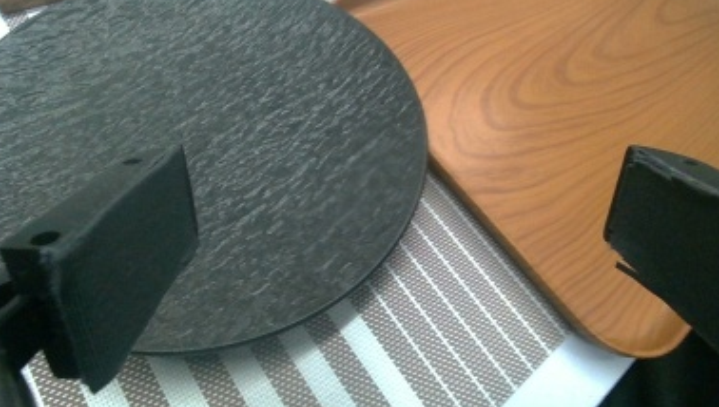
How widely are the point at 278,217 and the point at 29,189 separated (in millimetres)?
99

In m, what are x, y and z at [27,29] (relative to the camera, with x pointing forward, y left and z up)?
(0.202, 0.159, 0.084)

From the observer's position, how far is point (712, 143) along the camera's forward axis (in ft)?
0.872

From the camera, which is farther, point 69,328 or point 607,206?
point 607,206

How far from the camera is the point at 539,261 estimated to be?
0.206 metres

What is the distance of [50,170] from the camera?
17.6 cm

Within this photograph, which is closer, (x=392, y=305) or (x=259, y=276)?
(x=259, y=276)

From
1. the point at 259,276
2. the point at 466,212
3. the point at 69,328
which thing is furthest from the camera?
the point at 466,212

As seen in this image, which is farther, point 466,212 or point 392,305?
point 466,212

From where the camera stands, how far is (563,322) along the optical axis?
0.641 feet

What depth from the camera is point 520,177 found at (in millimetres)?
229

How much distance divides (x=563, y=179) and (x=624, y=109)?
0.085m

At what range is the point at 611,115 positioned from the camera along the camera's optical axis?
263 millimetres

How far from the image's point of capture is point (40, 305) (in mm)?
57

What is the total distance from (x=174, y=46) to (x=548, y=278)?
228mm

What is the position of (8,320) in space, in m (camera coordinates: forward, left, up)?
(0.053, 0.044, -0.015)

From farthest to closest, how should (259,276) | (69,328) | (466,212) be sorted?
(466,212)
(259,276)
(69,328)

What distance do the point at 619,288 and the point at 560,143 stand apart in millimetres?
89

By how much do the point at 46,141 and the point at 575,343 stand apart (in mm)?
256

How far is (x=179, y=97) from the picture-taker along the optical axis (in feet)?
0.679

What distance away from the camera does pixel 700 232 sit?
67 millimetres

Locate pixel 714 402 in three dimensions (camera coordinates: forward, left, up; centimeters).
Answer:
(19.2, -17.0, -9.5)

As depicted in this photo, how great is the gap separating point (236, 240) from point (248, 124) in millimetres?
63
